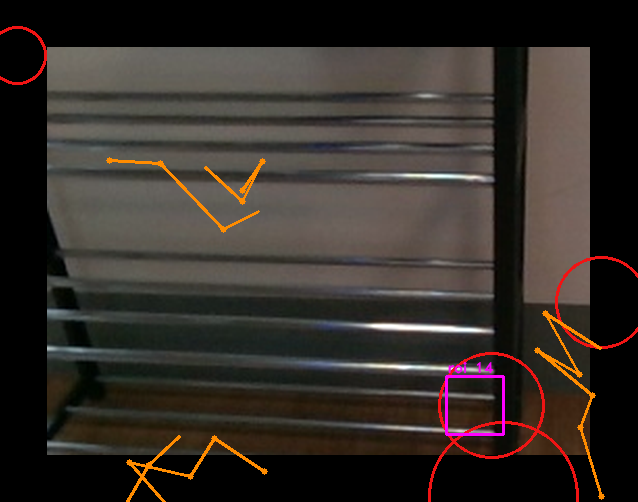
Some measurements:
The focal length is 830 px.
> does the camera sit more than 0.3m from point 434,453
Yes
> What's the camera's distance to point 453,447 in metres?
0.865m
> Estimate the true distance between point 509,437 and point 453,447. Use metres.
0.169m
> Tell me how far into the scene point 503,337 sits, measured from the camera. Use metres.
0.655m
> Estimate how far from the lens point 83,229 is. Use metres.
0.994m
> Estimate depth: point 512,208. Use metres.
0.609m
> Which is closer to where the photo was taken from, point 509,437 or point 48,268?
Point 509,437
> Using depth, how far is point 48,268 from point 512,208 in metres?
0.594m
